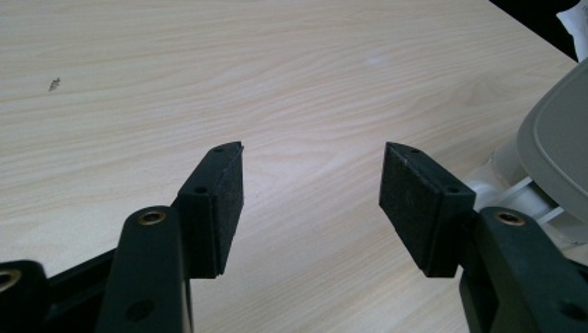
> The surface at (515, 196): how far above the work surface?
It's 8.3 centimetres up.
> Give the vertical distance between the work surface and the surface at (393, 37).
It's 0.0 centimetres up.
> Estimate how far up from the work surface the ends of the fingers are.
I'd estimate 10.9 centimetres.
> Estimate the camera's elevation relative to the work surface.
The camera is at 19.8 centimetres.
